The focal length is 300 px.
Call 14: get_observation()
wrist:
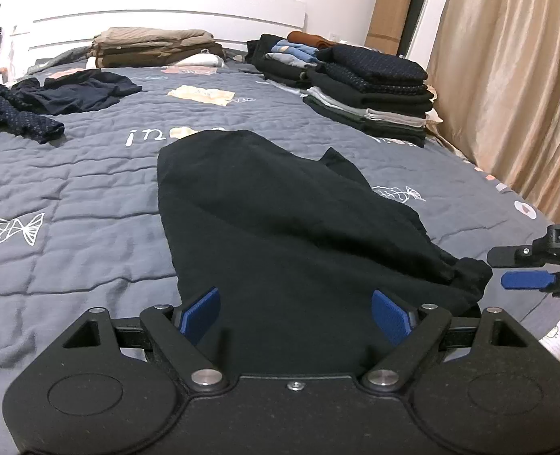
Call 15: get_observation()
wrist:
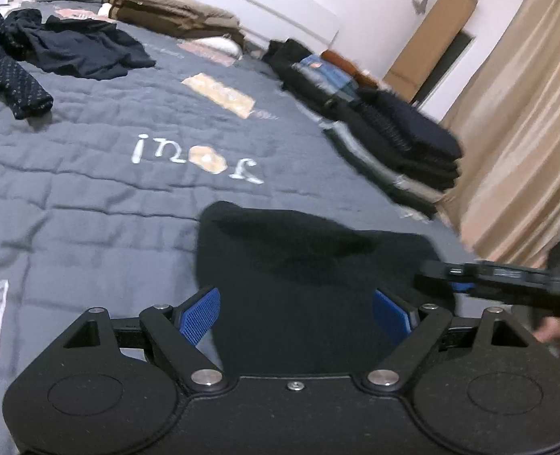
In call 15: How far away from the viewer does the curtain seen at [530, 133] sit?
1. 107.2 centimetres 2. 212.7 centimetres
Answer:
1
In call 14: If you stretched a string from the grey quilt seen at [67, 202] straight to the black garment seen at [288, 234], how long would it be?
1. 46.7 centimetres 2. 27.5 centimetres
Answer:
2
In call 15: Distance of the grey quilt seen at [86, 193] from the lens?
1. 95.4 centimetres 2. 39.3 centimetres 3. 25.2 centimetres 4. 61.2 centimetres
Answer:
3
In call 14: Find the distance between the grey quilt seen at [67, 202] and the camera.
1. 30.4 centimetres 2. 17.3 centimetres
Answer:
1
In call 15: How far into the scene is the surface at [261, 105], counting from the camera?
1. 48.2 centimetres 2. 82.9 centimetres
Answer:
2
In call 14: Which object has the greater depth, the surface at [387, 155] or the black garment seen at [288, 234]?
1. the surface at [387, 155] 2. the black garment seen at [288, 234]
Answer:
1
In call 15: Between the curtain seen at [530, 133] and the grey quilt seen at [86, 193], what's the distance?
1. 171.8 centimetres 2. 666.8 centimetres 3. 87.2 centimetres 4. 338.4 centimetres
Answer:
1
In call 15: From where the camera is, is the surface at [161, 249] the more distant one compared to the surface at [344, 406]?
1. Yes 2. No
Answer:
1
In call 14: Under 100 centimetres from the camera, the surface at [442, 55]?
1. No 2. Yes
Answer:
1
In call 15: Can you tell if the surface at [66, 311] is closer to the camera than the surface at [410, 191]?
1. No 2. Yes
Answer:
2
